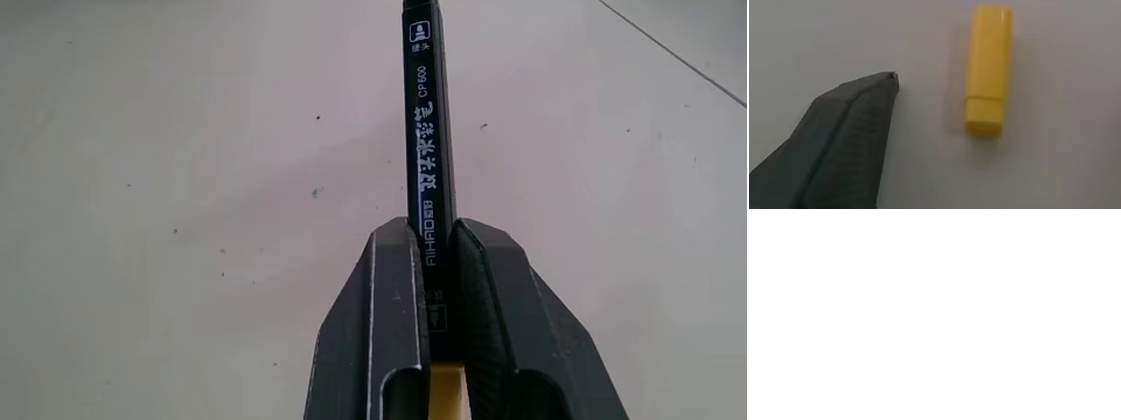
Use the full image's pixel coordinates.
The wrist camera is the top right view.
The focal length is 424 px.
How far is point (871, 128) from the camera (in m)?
0.082
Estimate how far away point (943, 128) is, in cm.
10.0
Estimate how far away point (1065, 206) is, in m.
0.093
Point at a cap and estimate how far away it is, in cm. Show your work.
Position in the image: (987, 68)
Opposite edges: (983, 137), (993, 6)
Size in the image = sqrt((993 - 983)^2 + (137 - 6)^2) = 131 px
Actual size: about 3.2 cm
Depth = focal length * actual size / size in the image = 424 * 3.2 / 131 = 10.4 cm
